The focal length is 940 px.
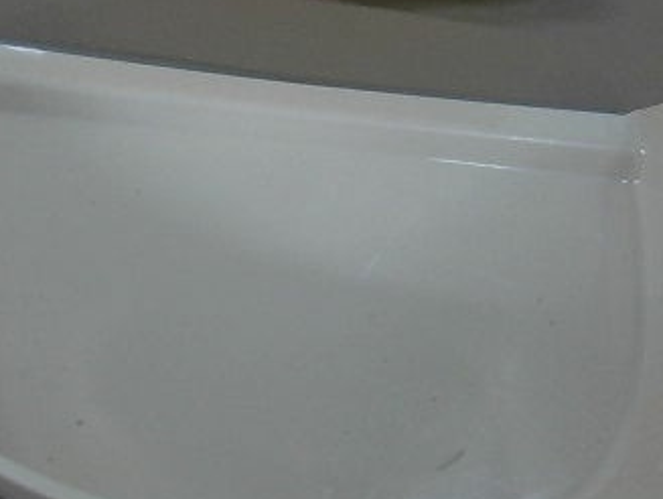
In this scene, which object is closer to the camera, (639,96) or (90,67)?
(90,67)

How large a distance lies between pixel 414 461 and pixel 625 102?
14.4 centimetres

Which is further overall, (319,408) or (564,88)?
(564,88)

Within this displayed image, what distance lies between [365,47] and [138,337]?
0.124 metres

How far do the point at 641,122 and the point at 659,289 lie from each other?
5.5 centimetres

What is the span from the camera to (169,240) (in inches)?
10.26

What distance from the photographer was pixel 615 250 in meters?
0.278

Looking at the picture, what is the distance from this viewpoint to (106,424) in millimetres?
240

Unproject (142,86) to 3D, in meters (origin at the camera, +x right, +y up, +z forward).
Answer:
(-0.054, 0.047, 0.270)

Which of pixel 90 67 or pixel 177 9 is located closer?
pixel 90 67

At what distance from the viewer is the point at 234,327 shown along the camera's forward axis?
0.254m

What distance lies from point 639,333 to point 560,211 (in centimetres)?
4.2

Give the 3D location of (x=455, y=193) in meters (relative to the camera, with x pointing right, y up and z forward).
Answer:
(0.036, 0.016, 0.278)

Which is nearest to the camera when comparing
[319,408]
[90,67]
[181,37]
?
[319,408]

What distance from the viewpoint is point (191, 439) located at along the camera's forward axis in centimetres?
24.1

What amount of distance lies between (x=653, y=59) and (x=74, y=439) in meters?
0.225

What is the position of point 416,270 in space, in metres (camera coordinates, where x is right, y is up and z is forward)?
(0.024, -0.006, 0.267)

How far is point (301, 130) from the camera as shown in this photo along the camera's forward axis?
0.903ft

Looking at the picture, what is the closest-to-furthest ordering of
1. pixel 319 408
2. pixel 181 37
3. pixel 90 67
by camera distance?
pixel 319 408, pixel 90 67, pixel 181 37

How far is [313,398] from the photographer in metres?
0.250

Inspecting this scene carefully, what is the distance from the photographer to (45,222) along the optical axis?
0.258 m

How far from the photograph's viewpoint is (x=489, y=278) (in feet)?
0.882
